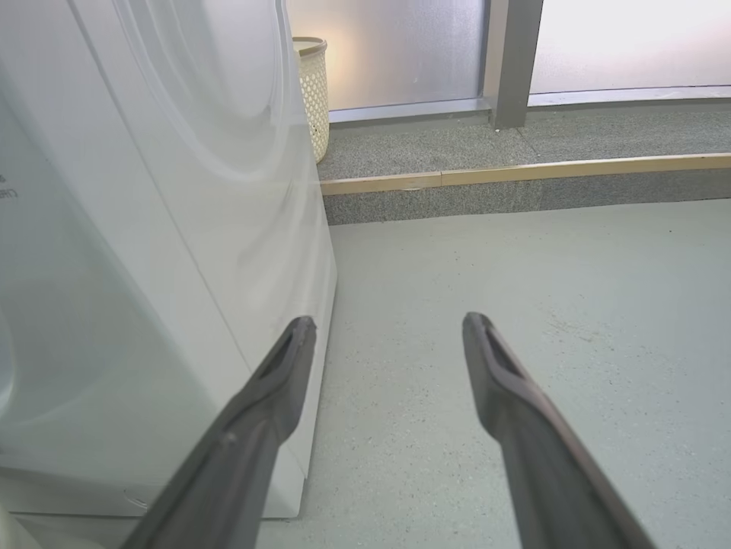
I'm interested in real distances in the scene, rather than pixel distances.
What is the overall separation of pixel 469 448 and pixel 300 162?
45.1 centimetres

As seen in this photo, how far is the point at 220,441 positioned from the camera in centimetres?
6.9

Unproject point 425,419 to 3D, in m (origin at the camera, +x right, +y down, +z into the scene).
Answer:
(0.086, 0.208, 0.534)

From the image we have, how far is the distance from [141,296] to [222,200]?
113 mm

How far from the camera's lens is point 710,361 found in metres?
0.545

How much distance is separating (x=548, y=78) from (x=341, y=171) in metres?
0.644

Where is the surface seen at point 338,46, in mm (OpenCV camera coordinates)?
(-71, -596, 974)

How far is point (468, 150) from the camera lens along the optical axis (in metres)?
0.916

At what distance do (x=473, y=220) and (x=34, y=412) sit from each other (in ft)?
2.756

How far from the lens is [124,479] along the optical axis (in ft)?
1.120

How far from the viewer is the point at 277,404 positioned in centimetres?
8.0

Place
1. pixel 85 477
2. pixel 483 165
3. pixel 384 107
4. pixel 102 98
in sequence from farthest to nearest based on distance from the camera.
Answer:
pixel 384 107, pixel 483 165, pixel 85 477, pixel 102 98

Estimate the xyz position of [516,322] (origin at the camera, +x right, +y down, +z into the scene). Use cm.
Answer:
(27.0, 8.5, 65.5)

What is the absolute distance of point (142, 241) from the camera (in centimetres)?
19.6

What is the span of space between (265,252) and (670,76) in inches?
49.48

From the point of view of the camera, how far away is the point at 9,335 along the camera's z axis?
213mm

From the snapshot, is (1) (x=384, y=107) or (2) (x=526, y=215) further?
(1) (x=384, y=107)

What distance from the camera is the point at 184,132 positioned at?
0.238 metres

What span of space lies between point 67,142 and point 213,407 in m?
0.181

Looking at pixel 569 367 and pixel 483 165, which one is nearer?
pixel 569 367

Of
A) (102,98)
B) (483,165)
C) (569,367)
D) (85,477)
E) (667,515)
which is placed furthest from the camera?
(483,165)

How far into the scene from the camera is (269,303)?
14.87 inches

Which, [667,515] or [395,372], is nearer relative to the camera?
[667,515]
